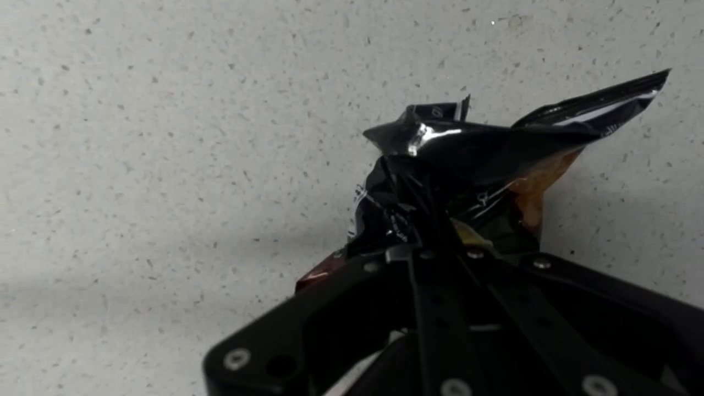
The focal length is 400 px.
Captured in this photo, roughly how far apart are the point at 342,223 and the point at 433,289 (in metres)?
0.115

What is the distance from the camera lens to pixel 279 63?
18.8 cm

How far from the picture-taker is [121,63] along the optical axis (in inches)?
7.23

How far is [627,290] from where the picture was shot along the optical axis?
10.5 cm

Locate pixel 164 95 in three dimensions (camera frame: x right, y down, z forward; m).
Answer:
(-0.090, -0.046, 0.189)

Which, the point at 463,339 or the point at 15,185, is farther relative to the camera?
the point at 15,185

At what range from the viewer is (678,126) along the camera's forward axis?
8.30 inches

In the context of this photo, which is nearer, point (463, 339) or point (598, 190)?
point (463, 339)

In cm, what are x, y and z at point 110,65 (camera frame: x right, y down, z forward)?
(-11.2, -5.8, 18.3)

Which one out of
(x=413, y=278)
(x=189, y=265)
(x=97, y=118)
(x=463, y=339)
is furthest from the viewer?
(x=189, y=265)

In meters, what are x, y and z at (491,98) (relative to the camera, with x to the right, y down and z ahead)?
(0.068, -0.047, 0.200)

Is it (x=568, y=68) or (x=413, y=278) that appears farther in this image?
(x=568, y=68)

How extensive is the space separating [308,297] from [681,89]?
221 millimetres

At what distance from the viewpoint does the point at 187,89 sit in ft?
0.619

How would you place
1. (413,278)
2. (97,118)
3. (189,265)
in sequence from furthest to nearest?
(189,265) > (97,118) > (413,278)

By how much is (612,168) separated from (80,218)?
0.277 meters

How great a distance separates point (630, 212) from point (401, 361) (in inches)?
7.89

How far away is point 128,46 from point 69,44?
1.00 inches

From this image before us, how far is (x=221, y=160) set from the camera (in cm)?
19.9

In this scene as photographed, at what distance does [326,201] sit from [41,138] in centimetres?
13.8

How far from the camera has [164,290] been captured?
21.5 cm

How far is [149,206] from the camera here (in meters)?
0.202

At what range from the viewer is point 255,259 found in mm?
214
